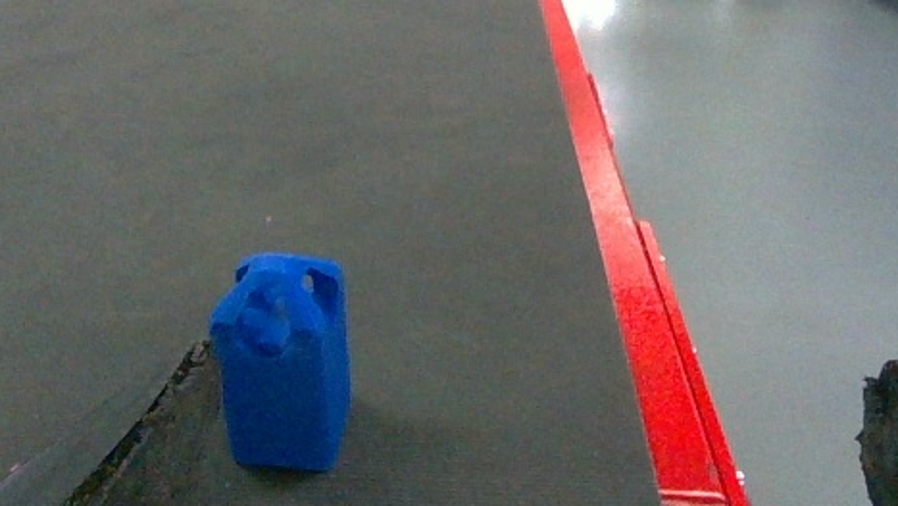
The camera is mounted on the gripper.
**Question:** If you ran np.fliplr on the photo, which side would the red edge strip appear on, left or right?
[A] left
[B] right
**Answer:** [A] left

**Question:** To tow the red edge strip toward the nearer side edge of the picture, do you pull it right?
[A] yes
[B] no
**Answer:** [A] yes

**Question:** If the blue bin near (279, 326) were dragged vertically to the bottom of the photo, would the bottom-right quarter contain it?
[A] no
[B] yes
**Answer:** [A] no

